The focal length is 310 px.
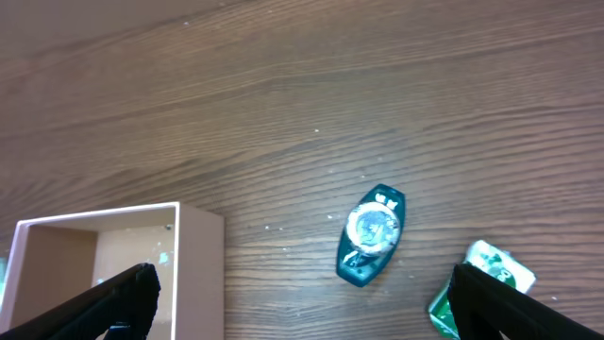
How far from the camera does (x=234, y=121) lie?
42.2cm

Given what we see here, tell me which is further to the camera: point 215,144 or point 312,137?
point 215,144

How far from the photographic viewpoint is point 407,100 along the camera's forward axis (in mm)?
378

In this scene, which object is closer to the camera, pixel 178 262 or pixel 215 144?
pixel 178 262

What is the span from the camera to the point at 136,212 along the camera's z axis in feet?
1.02

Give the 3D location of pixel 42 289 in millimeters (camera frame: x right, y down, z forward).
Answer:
(-278, 131, 329)

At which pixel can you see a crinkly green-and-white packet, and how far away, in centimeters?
(495, 263), 28.4 centimeters

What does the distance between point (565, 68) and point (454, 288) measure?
396mm

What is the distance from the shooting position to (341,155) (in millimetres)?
375

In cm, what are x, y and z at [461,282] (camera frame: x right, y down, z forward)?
(4.7, 3.3, 8.7)

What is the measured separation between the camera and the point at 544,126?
336mm

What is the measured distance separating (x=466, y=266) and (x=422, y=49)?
14.74 inches

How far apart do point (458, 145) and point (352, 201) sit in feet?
0.45

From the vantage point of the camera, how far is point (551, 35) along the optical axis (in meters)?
0.36

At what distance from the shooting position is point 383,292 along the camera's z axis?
32.2 centimetres

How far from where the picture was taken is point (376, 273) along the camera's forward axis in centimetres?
29.6

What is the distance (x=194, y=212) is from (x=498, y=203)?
31.9 cm

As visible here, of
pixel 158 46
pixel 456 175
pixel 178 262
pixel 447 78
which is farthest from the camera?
pixel 158 46
